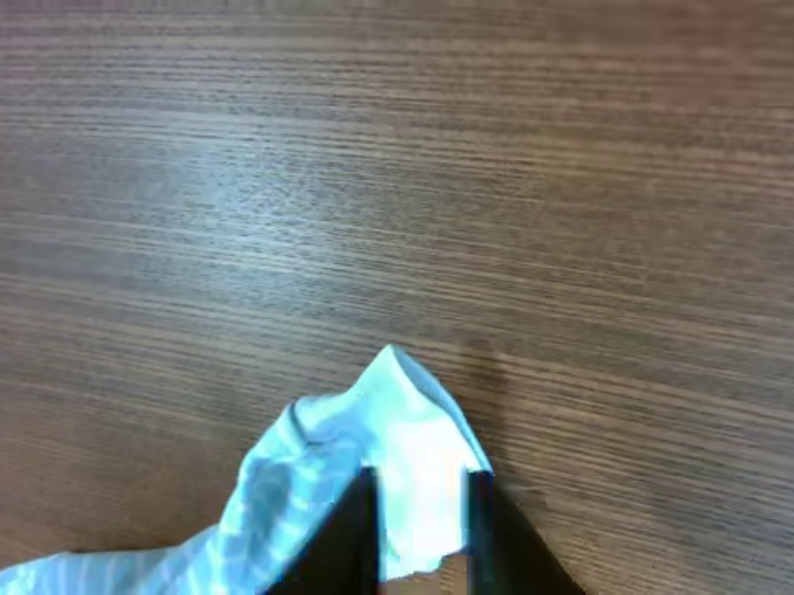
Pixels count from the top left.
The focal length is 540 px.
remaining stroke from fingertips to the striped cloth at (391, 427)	0.069 m
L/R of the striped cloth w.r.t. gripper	left
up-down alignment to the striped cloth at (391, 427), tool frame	down: 0.041 m
